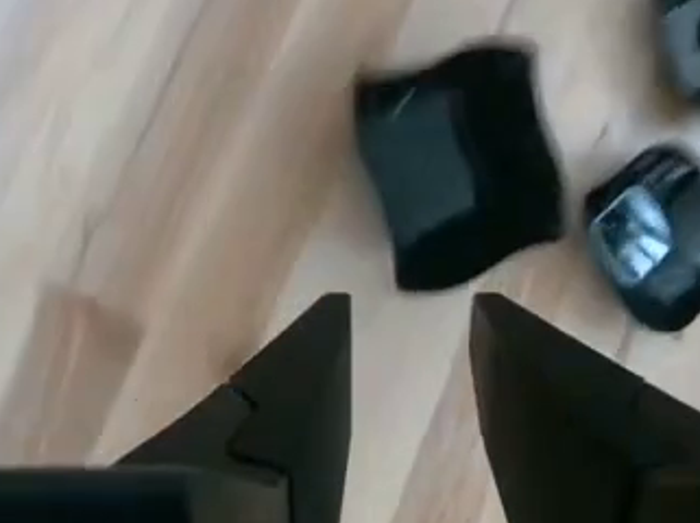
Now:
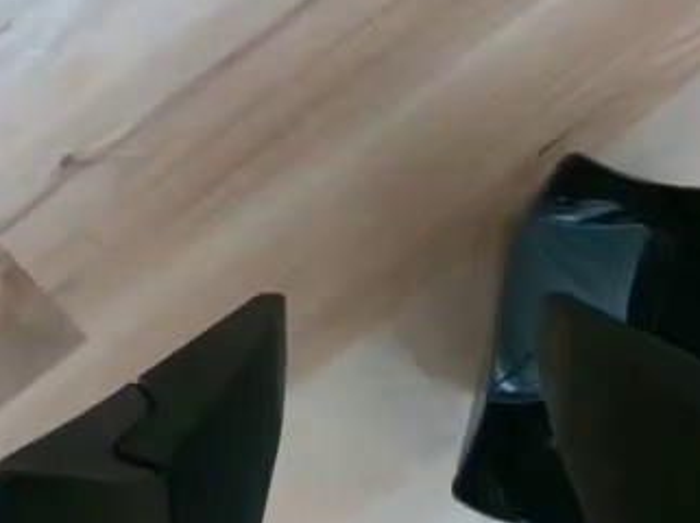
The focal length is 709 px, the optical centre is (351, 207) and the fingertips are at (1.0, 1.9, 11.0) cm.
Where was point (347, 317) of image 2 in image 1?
[292, 232]
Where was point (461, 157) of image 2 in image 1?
[308, 106]
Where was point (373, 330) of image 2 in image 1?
[312, 235]
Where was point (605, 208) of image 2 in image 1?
[409, 93]
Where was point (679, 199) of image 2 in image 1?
[441, 70]
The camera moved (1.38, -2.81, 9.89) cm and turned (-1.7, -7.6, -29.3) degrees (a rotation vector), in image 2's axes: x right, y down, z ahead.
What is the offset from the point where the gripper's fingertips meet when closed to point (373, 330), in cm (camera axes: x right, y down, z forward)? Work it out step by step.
In image 1: (312, 235)
Lens distortion: small
Without the rotation = (312, 235) rotated by (1.7, 7.6, 29.3) degrees = (399, 216)
Shift in y = 216 − 330 = -114 px
Pixels from centre = 216 − 207 = 9 px
Depth = (focal length × move down − pixels from centre × move ahead) / shift = (709 × (-2.81) − 9 × 9.89) / (-114) = (-1992.29 − 89.01) / (-114) = -2081.3 / (-114) = 18.3 cm
Right of the camera = (x − centre x) × depth / focal length = (373 − 351) × 18.3 / 709 = 0.6 cm
Down from the camera = (y − centre y) × depth / focal length = (330 − 207) × 18.3 / 709 = 3.2 cm
Offset = (right, down, depth) − fingertips = (0.6, 3.2, 18.3) − (1.0, 1.9, 11.0) = (-0.4, 1.3, 7.3) cm
Is that point where the fingertips would close? no
